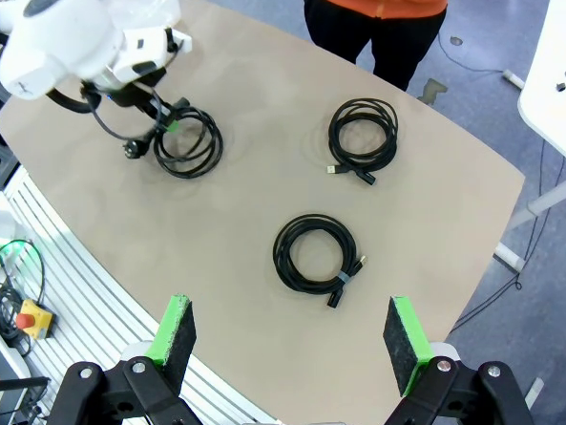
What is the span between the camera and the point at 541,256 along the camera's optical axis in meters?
1.312

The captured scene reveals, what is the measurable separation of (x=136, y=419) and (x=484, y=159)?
2.917 ft

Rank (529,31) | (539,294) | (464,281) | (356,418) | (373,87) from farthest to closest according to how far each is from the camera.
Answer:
(529,31) > (539,294) > (373,87) > (464,281) > (356,418)

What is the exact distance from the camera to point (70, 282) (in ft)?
2.377

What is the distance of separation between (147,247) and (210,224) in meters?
0.123

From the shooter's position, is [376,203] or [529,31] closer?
[376,203]

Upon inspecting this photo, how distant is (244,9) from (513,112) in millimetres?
1711

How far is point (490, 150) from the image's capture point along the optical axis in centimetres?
56.6

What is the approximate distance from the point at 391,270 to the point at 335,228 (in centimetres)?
11.3

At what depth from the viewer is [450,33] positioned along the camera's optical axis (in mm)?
1706

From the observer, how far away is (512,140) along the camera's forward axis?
148.8 centimetres

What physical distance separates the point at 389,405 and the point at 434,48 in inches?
73.63

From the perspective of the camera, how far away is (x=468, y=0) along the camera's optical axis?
5.815ft

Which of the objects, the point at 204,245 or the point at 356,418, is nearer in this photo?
the point at 356,418

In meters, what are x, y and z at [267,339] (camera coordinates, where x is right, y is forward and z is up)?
(-0.023, 0.514, -0.197)

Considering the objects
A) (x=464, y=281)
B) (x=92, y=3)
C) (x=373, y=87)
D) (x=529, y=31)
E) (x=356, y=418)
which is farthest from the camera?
(x=529, y=31)

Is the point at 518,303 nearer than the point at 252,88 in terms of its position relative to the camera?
No

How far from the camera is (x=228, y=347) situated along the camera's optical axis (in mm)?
515

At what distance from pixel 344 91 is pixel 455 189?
10.81 inches

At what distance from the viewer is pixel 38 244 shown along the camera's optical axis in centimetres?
76.5

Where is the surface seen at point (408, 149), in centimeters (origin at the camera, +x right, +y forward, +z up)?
(22.3, 58.0, 11.2)

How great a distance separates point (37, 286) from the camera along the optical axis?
28.75 inches

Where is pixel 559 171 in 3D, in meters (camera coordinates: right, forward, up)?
(1.468, 1.411, 0.221)
